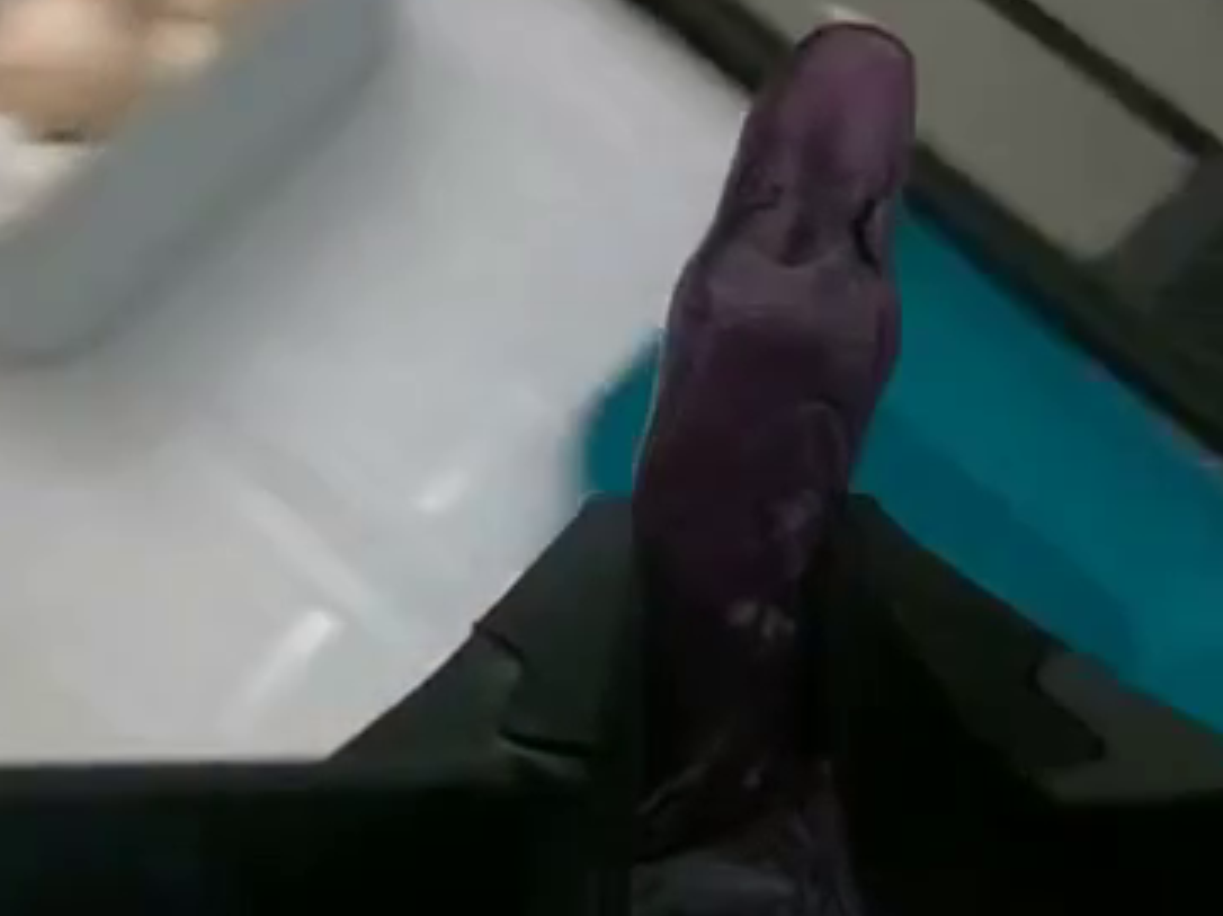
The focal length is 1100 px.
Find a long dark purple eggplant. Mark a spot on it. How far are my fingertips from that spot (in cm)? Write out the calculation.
Where the fingertips would meet: pixel (739, 535), depth ≈ 10.9 cm
Long dark purple eggplant: pixel (775, 376), depth ≈ 9.2 cm
Ahead = object depth - fingertip depth = 9.2 - 10.9 = -1.7 cm
Right of the fingertips ≈ 0.1 cm
Down from the fingertips ≈ -1.6 cm
Distance = √(ahead² + right² + down²) = √((-1.7)² + 0.1² + (-1.6)²) = 2.3 cm
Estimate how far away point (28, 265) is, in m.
0.263
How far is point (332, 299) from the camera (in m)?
0.339
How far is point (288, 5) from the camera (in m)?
0.288
